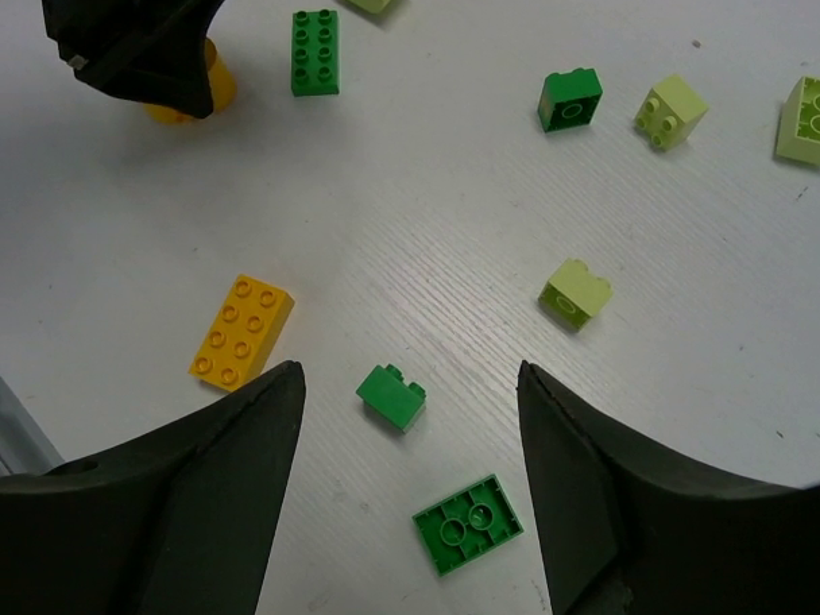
Q1. Looking from the camera, on which side of the yellow brick located at column 244, row 332 would you fail to find the small green brick located at column 571, row 93, left or right?
A1. left

Q2. Which answer, left or right, is the mistaken side of the gripper where the yellow brick located at column 244, row 332 sits in the camera view?
A2. right

Q3. Would tapping the small green brick located at column 571, row 93 from the left move it closer to the middle of the image?
A3. no

Q4. Going from the bottom of the image toward the top, which do you get to later: the yellow brick located at column 244, row 332 or the small green brick located at column 571, row 93?
A4. the small green brick

